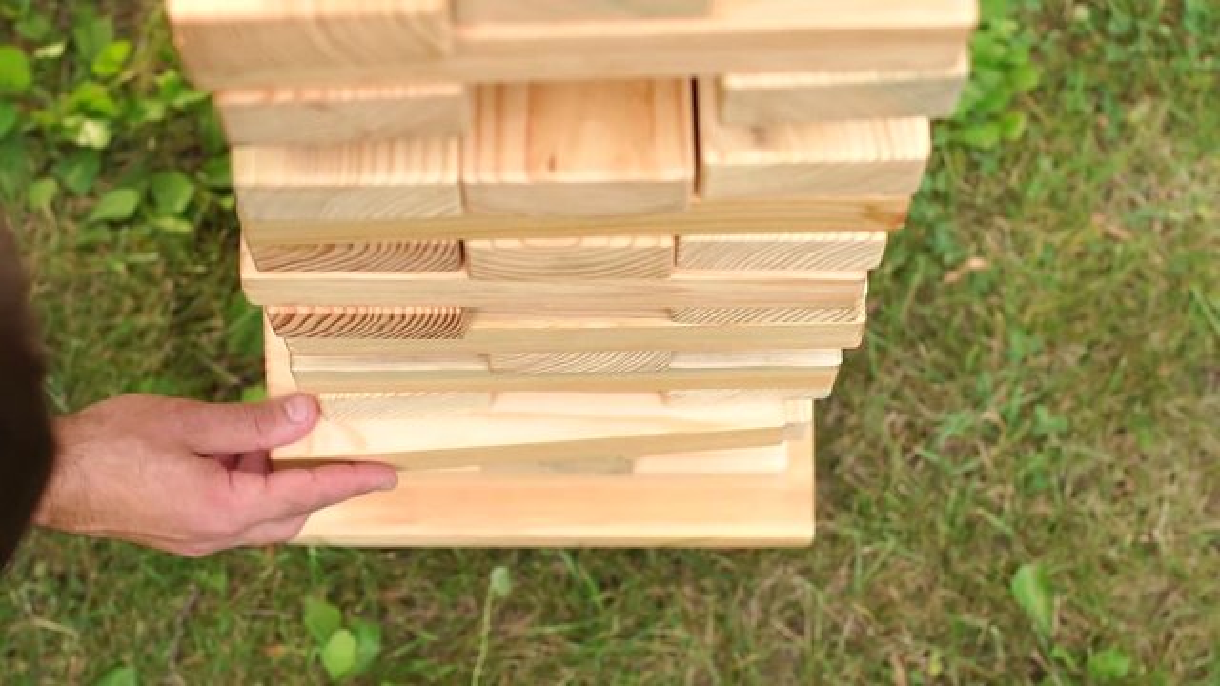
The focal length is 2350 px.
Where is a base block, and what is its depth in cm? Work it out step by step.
Position in the image: (584, 507)
Opposite edges: (305, 526), (813, 500)
Apparent size = √((813 − 305)² + (526 − 500)²) = 509 px
Physical size ≈ 26.7 cm
Distance from the camera = focal length × physical size ÷ apparent size = 2350 × 26.7 ÷ 509 = 123.3 cm
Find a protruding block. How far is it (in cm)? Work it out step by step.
Position in the image: (344, 113)
Opposite edges: (222, 117), (469, 109)
Apparent size = √((469 − 222)² + (117 − 109)²) = 247 px
Physical size ≈ 8.6 cm
Distance from the camera = focal length × physical size ÷ apparent size = 2350 × 8.6 ÷ 247 = 81.8 cm
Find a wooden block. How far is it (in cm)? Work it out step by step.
Position in the image: (603, 225)
Opposite edges: (248, 237), (906, 214)
Apparent size = √((906 − 248)² + (237 − 214)²) = 658 px
Physical size ≈ 25.0 cm
Distance from the camera = focal length × physical size ÷ apparent size = 2350 × 25.0 ÷ 658 = 89.3 cm
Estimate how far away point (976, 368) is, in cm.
130.7
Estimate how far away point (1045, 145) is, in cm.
134.9
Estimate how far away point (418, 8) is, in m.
0.773
